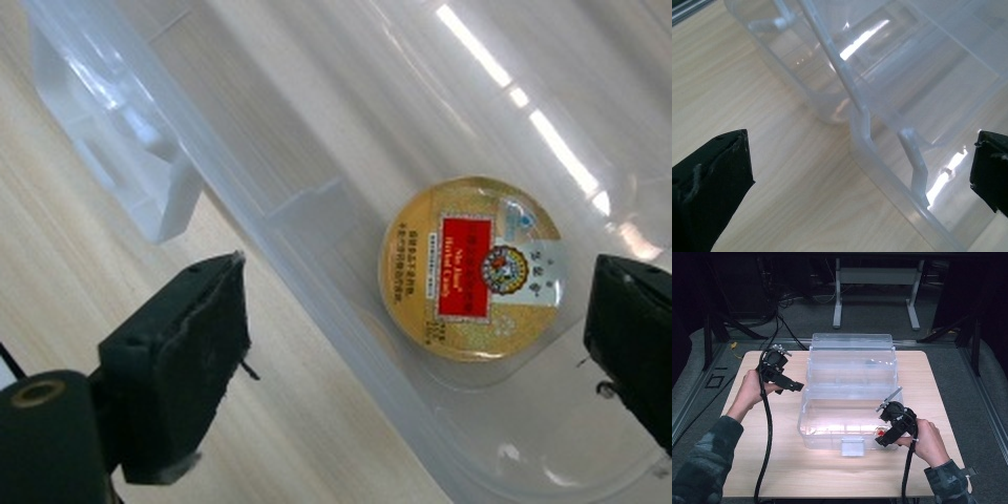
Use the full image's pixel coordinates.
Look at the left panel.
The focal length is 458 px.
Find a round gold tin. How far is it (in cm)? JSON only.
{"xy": [473, 269], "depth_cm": 17.1}
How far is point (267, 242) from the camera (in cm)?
19.7
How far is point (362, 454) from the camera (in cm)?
19.3
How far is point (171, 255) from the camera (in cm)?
19.7
